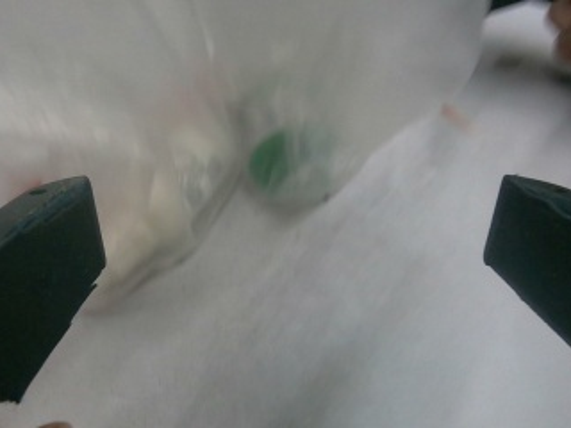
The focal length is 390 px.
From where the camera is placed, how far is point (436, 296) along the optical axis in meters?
0.16

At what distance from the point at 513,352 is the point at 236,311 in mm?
105

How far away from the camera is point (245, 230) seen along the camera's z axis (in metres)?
0.17

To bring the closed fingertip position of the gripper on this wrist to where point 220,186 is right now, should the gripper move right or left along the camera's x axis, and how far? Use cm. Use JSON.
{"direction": "left", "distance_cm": 3.2}

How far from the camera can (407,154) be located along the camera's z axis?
0.21m

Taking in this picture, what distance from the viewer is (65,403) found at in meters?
0.12

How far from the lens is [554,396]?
138 millimetres

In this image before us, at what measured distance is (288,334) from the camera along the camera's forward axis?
0.14 m

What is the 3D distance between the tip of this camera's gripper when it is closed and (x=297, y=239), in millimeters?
60

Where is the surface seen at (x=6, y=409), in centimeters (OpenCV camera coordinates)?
(-8.6, 6.0, 11.6)

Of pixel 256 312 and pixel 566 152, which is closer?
pixel 256 312

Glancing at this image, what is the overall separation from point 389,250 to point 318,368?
61mm

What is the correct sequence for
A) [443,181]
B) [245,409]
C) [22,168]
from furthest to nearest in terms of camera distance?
[443,181] → [22,168] → [245,409]

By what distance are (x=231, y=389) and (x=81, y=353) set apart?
0.171 ft

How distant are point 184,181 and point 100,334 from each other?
0.07 metres

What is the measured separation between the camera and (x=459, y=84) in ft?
0.83

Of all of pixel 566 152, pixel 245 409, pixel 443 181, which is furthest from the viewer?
pixel 566 152

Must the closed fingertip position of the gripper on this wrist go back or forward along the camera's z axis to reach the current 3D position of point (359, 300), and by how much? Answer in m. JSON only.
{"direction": "forward", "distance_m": 0.044}

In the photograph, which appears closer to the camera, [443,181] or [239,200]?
[239,200]

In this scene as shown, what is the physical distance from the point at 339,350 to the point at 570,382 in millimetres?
85

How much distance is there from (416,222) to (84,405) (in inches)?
5.85

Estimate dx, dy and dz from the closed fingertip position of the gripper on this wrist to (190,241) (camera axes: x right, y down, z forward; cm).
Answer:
(-4.1, 1.6, 5.2)

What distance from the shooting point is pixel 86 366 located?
0.13 meters

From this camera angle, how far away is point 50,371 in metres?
0.12

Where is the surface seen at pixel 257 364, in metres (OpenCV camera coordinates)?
(-0.010, 0.052, 0.133)

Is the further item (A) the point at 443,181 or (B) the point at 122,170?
(A) the point at 443,181

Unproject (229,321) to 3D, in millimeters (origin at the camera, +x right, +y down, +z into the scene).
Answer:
(-21, 39, 141)
